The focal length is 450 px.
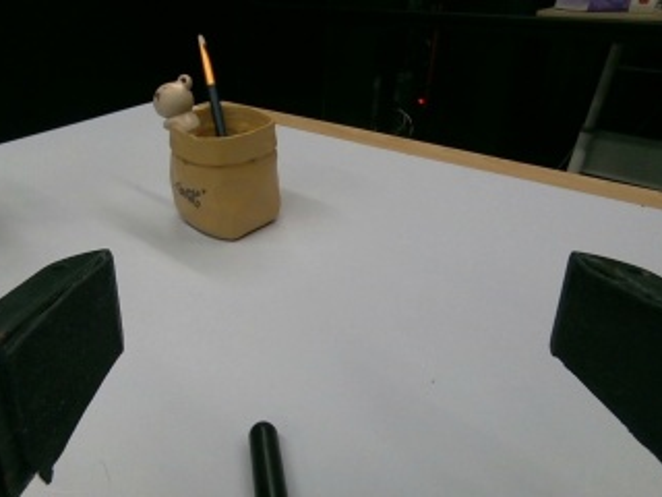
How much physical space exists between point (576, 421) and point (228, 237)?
227mm

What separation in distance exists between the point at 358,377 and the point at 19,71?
1.294 metres

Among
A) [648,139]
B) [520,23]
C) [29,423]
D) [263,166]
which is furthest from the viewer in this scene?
[648,139]

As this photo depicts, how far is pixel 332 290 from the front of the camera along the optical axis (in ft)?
0.892

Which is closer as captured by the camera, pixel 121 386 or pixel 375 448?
pixel 375 448

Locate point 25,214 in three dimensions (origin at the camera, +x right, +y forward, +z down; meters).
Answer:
(-0.250, 0.348, -0.028)

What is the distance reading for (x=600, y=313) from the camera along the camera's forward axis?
8.3 centimetres

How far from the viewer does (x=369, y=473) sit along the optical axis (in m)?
0.175

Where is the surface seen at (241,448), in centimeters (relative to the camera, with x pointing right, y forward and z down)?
(-3.7, 18.1, 8.2)

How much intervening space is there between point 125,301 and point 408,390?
16.9cm

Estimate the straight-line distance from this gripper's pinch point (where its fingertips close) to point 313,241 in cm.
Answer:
21.0

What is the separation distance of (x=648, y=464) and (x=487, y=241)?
0.168m

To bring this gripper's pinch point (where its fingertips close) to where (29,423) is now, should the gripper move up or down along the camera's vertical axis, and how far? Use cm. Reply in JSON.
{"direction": "down", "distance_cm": 1.8}

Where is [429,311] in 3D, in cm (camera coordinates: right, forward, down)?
(5.5, 25.8, 3.5)

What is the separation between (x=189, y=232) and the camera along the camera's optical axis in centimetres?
32.8

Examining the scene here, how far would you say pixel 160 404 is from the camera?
0.198 m

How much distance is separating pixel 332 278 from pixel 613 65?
1.480m

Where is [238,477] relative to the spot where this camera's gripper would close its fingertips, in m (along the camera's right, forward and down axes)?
(-0.035, 0.058, 0.082)

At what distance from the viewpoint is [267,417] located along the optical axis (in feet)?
0.638

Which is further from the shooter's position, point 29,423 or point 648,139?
point 648,139

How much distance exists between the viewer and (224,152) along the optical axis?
0.283 m

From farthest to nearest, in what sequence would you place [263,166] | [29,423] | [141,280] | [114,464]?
1. [263,166]
2. [141,280]
3. [114,464]
4. [29,423]

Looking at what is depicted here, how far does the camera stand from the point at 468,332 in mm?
245

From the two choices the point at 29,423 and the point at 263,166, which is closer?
the point at 29,423

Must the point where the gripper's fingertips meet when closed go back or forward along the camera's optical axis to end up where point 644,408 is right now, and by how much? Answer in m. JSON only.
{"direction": "back", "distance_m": 0.036}

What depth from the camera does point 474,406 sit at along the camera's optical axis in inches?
8.00

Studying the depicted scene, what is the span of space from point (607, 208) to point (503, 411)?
9.50 inches
